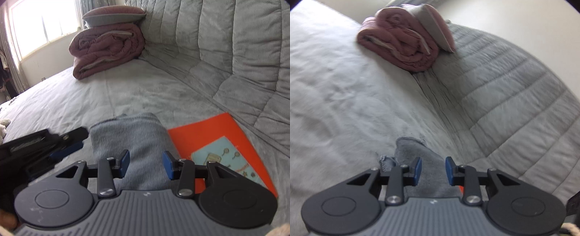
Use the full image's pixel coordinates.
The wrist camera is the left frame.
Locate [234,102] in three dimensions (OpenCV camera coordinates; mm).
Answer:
(221, -43, 282)

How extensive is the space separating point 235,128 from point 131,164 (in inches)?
9.15

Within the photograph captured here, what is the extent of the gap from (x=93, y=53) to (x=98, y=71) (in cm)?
13.2

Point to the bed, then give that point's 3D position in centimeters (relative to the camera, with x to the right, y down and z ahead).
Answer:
[127,94], at (-6.7, -9.2, 47.3)

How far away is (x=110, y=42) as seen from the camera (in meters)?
0.75

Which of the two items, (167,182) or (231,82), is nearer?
(167,182)

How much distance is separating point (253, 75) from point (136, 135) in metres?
0.31

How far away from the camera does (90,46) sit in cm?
73.0

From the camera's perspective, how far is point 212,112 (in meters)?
0.32

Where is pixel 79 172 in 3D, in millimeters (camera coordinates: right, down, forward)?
(-40, 31, 71)

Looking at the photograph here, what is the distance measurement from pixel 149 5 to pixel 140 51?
1.137 ft

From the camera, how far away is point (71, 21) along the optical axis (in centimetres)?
172.5

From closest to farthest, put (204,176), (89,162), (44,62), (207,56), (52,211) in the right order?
(52,211), (204,176), (89,162), (207,56), (44,62)

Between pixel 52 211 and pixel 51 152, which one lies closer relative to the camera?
pixel 52 211

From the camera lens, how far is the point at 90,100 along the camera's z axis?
0.50 m

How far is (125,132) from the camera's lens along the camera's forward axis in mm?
250

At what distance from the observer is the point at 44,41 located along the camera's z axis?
5.471ft

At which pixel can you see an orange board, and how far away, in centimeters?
[203, 134], 26.9 centimeters

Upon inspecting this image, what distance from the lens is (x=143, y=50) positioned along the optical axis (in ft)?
2.73
